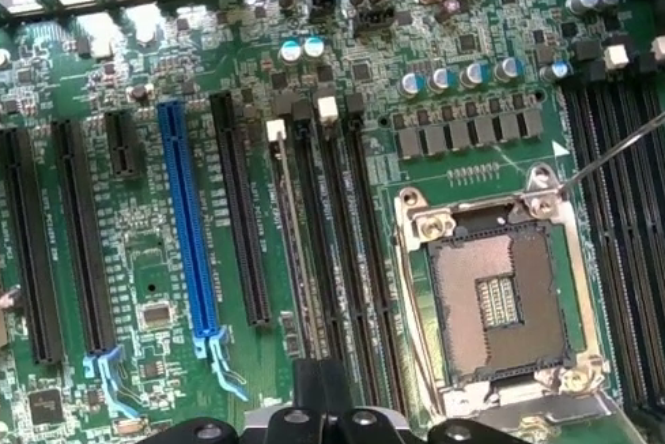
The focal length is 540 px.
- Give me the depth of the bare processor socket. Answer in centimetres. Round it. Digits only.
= 22
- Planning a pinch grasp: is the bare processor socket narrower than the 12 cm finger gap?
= Yes
